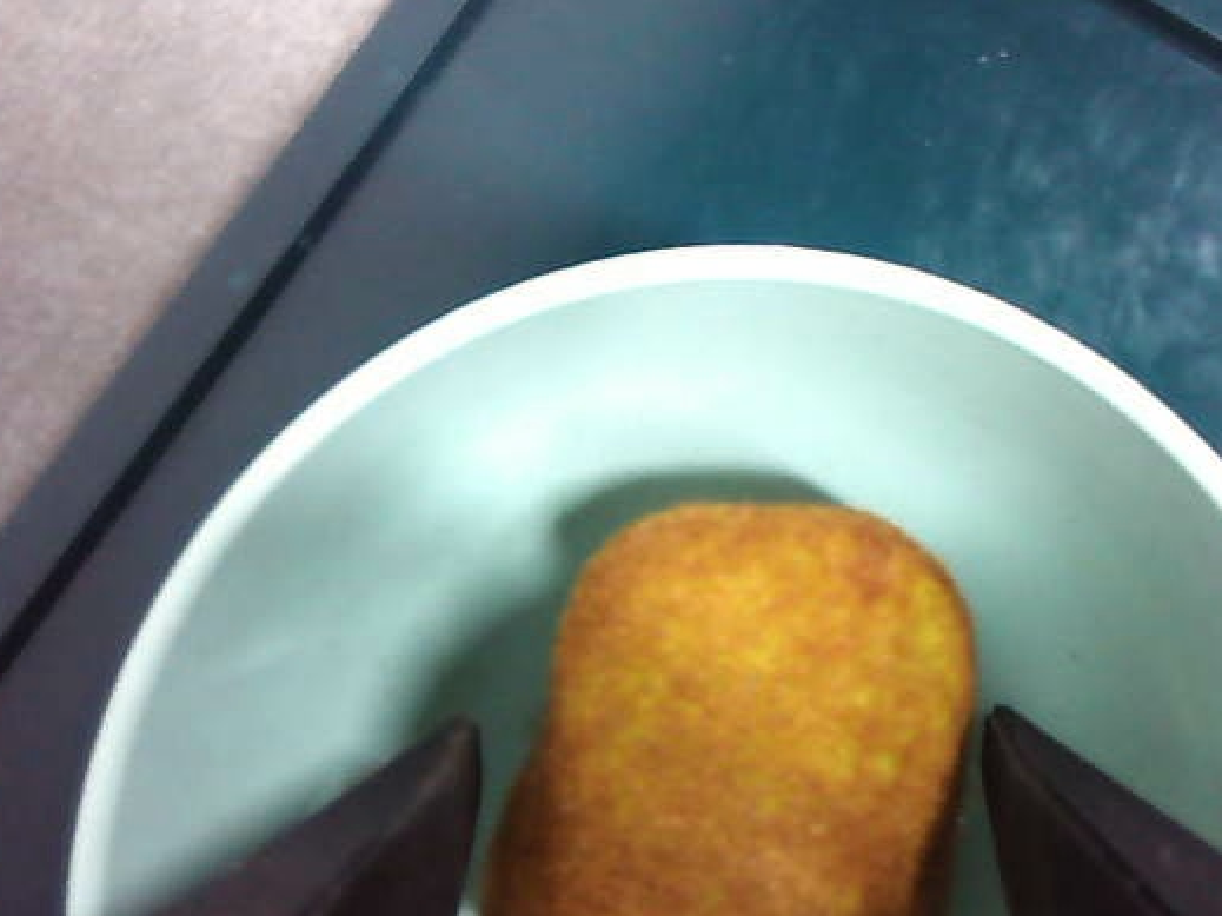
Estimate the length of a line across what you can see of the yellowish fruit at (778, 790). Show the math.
Actual size ≈ 4.8 cm
Edge pixels: (531, 752), (955, 818)
Size in the image = sqrt((955 - 531)^2 + (818 - 752)^2) = 429 px
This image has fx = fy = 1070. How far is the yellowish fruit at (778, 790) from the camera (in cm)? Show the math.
Distance from the camera = focal length * actual size / size in the image = 1070 * 4.8 / 429 = 12.0 cm
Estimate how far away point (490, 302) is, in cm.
10.7
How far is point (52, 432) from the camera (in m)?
0.159
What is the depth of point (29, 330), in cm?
16.2
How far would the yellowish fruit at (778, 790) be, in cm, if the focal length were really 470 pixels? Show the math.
Distance from the camera = focal length * actual size / size in the image = 470 * 4.8 / 429 = 5.3 cm
